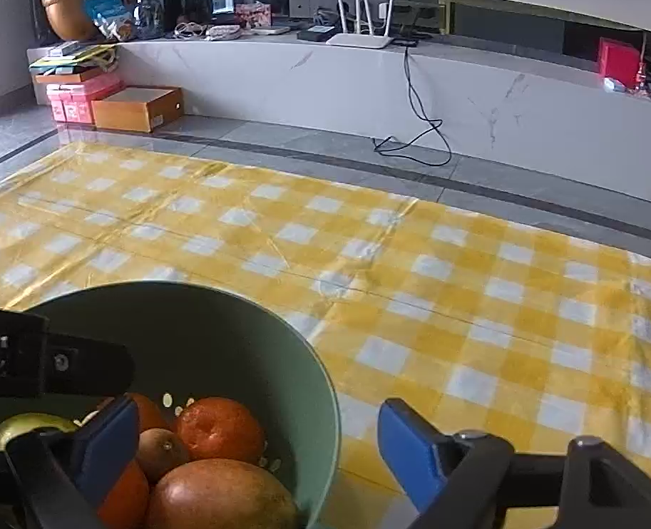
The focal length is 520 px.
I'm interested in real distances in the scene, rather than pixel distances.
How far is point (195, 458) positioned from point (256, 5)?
2.022 metres

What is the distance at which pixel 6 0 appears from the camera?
6.779 ft

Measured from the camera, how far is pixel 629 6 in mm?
1366

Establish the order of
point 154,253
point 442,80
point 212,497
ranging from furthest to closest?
1. point 442,80
2. point 154,253
3. point 212,497

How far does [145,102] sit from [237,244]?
5.200 ft

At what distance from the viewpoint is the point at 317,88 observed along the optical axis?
1721mm

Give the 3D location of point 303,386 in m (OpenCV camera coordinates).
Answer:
(-0.009, 0.055, 0.238)

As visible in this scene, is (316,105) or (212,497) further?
(316,105)

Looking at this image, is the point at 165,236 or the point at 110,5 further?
the point at 110,5

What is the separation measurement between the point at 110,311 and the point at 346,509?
16.4 centimetres

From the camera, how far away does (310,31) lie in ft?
5.647

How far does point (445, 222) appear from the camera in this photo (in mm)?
488

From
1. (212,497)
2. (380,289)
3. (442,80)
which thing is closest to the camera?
(212,497)

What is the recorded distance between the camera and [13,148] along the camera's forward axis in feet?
6.080

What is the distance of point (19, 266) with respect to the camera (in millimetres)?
428

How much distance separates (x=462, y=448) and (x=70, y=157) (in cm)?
67.8

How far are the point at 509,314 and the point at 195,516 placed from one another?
0.909 feet

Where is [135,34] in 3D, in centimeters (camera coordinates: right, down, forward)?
(-75.5, -95.3, 195.3)

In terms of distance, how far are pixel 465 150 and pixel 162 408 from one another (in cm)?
149.7

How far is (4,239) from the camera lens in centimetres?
46.8

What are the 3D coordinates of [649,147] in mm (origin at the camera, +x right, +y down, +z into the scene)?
(973, -348, 1356)

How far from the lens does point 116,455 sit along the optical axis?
0.361 ft

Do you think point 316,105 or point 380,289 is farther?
point 316,105
